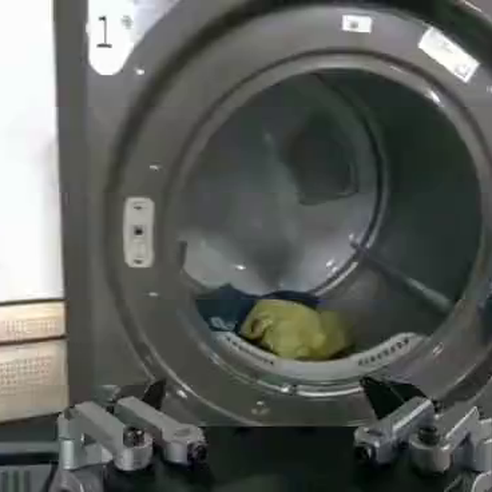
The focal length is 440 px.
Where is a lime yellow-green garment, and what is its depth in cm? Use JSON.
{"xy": [298, 330], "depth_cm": 14.4}
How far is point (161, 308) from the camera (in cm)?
8.6
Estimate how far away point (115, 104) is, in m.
0.076
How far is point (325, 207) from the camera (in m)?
0.196
